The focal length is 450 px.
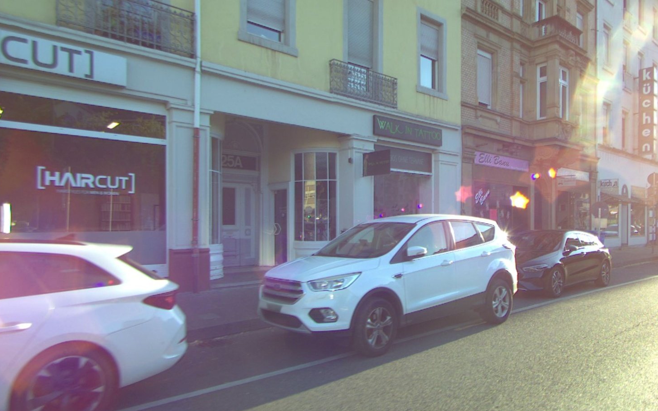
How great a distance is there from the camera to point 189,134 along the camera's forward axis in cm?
901

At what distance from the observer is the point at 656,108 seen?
28.3 metres

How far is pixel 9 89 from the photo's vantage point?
7.36 meters

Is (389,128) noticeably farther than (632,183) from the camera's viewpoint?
No

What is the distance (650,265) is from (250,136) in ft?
48.9

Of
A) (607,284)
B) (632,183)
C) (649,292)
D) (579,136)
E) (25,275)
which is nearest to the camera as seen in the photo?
(25,275)

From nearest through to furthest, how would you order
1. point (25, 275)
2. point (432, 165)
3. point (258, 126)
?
point (25, 275), point (258, 126), point (432, 165)

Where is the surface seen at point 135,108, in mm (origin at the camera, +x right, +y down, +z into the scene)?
(-3668, -1775, 8568)

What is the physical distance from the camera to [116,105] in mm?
8349

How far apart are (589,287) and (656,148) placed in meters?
19.4

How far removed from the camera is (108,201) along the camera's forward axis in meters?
12.6

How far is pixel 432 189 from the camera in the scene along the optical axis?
14285 mm

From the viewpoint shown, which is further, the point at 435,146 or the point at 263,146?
the point at 435,146

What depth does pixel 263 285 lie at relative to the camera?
231 inches

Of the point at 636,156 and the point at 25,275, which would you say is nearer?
the point at 25,275

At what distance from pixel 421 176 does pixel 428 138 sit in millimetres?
1369

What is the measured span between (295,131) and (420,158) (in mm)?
4091

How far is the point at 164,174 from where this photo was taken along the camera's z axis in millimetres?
8965

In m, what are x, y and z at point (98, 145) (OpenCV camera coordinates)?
(-6.45, -1.61, 12.63)

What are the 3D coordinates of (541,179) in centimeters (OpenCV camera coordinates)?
(897, -106, 1882)

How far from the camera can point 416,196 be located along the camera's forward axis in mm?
15752

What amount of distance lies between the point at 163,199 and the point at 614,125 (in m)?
23.8

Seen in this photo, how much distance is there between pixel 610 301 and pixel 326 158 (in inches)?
351
